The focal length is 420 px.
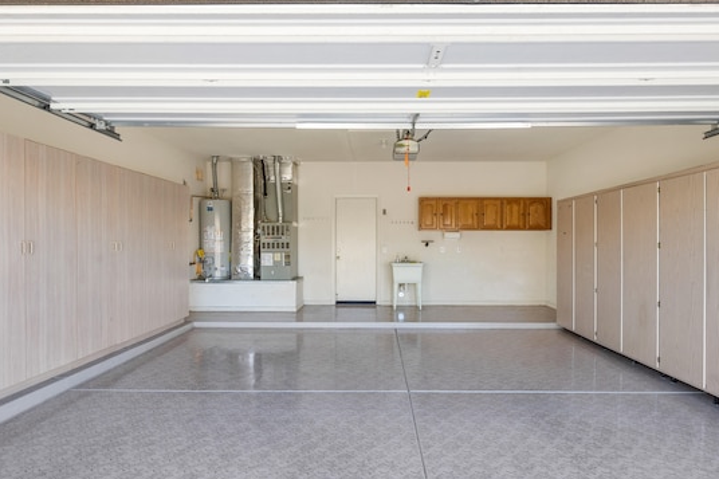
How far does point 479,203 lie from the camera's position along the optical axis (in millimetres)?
7831

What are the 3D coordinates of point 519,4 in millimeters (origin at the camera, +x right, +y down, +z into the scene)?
(721, -1051, 1864)

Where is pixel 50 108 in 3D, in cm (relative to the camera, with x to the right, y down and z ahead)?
(-253, -107, 357)

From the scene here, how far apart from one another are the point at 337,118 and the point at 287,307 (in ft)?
14.0

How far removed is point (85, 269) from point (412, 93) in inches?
136

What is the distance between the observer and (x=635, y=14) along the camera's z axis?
194 cm

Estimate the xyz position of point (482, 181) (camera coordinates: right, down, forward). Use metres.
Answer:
(2.41, -1.12, 8.10)

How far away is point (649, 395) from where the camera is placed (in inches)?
137

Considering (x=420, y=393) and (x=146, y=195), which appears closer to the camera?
(x=420, y=393)

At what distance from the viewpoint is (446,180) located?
320 inches

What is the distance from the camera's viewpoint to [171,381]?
397cm

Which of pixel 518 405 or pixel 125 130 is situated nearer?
pixel 518 405

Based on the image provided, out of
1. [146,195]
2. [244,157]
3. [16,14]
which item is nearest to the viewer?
[16,14]

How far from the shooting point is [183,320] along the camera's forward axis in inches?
246

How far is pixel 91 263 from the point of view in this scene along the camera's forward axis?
421 cm

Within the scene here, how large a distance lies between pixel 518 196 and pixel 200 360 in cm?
627

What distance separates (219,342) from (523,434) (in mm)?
3942

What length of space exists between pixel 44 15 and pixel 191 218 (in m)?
5.60

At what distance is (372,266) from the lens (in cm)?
828

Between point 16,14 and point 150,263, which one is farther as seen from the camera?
point 150,263

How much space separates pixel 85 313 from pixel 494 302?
6.64 m

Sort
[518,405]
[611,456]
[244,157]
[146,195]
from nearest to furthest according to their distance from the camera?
[611,456] → [518,405] → [146,195] → [244,157]

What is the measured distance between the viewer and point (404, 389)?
3.66 m
